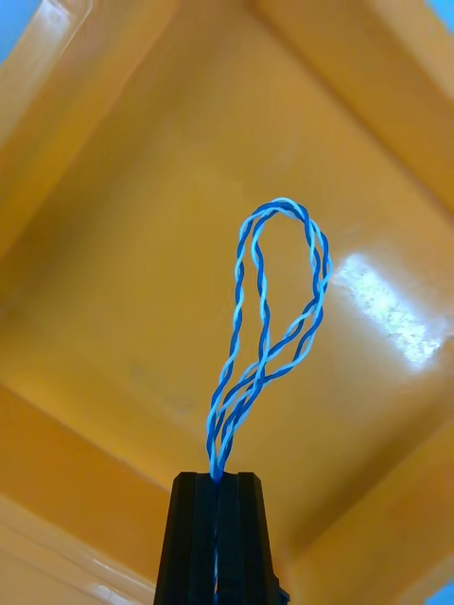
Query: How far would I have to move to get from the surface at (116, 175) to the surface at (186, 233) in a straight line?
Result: 5.1 centimetres
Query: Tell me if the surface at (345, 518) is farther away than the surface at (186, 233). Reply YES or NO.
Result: YES
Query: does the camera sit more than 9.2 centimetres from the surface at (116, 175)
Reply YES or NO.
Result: YES
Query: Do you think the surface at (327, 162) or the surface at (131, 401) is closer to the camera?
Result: the surface at (327, 162)
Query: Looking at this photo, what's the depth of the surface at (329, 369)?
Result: 25.1 centimetres
